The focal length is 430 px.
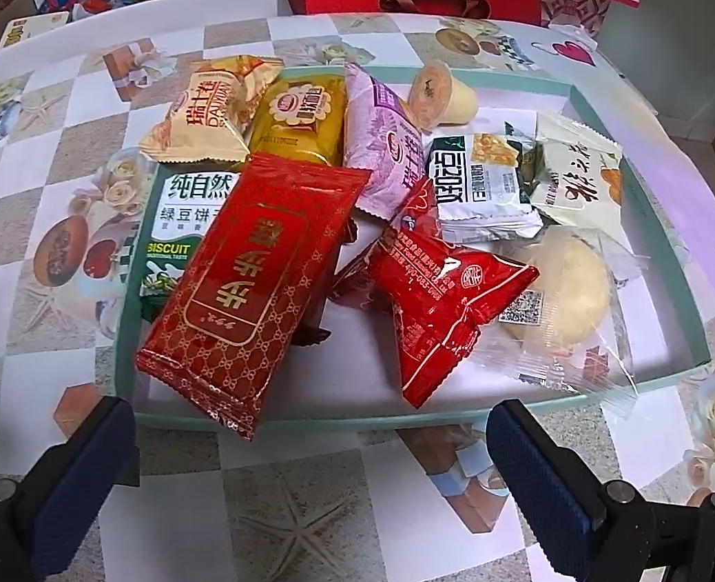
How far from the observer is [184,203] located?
0.617ft

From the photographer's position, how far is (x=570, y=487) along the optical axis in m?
0.073

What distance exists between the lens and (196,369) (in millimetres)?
145

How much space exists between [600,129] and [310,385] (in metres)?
0.265

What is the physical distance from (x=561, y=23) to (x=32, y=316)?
774 mm

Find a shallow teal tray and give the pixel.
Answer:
[638, 376]

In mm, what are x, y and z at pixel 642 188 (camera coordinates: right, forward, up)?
(187, 224, 63)

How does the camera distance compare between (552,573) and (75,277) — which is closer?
(552,573)

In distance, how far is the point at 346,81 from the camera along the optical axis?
23.3 cm

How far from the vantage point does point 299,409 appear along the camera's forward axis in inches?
7.09

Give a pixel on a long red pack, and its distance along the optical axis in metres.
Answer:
(252, 287), 0.159 metres

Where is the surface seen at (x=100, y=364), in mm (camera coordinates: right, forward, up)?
(-126, 181, -38)

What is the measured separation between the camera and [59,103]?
274mm

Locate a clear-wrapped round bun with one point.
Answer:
(569, 294)

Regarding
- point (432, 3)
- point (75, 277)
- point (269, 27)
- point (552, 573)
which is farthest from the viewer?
point (432, 3)

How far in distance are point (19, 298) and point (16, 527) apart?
201mm

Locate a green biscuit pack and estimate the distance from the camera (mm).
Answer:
(176, 225), 185 mm

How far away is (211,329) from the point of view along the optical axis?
15.2 centimetres

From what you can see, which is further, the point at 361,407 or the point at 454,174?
the point at 454,174

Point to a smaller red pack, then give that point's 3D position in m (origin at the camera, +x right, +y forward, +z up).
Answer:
(445, 300), at (0.032, 0.153, -0.004)

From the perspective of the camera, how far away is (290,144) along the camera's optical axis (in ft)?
0.667

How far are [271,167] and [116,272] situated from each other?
0.106m
